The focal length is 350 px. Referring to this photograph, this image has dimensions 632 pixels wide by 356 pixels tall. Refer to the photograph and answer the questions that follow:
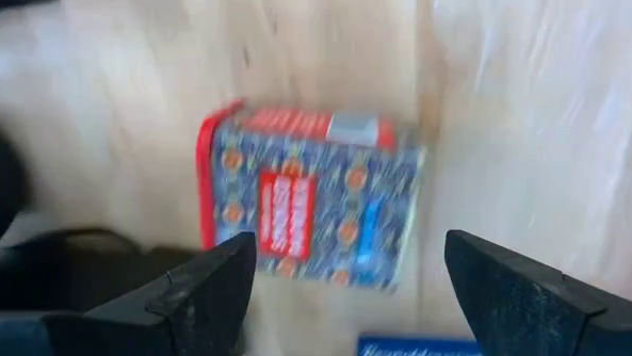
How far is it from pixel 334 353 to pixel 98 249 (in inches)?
6.37

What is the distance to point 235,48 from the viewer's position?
0.155 metres

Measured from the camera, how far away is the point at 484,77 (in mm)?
146

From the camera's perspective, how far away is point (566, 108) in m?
0.147

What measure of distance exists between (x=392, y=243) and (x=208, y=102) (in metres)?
0.107

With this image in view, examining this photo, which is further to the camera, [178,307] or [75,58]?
[75,58]

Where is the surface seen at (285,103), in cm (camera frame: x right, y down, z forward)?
(-1.4, -3.4, 16.2)

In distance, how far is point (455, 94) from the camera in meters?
0.150

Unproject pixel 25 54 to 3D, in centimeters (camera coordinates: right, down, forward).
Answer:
(-14.2, -6.0, 16.8)

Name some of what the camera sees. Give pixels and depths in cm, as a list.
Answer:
- red paprika tin (309, 196): 12.7 cm

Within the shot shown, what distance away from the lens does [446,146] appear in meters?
0.160

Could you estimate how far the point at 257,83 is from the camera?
0.524 feet

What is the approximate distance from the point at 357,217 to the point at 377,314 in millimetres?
106

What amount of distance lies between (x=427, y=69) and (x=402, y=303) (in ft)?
0.428

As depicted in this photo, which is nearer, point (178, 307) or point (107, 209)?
point (178, 307)

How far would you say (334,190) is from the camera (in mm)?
124

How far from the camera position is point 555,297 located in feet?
0.204

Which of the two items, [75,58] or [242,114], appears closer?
[242,114]
